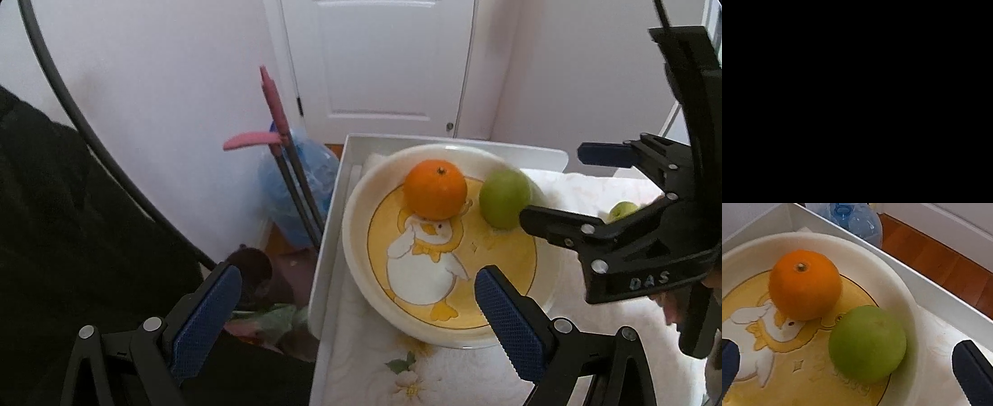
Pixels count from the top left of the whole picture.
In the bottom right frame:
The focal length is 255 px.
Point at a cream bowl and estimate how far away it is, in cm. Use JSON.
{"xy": [915, 319], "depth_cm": 17.4}
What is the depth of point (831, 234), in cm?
23.9
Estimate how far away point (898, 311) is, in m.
0.189
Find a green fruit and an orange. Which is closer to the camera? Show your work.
Green fruit: pixel (867, 343), depth ≈ 14.9 cm
Orange: pixel (805, 286), depth ≈ 17.9 cm
Compare the depths: 14.9 < 17.9
Closer: green fruit
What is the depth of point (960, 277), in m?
1.130
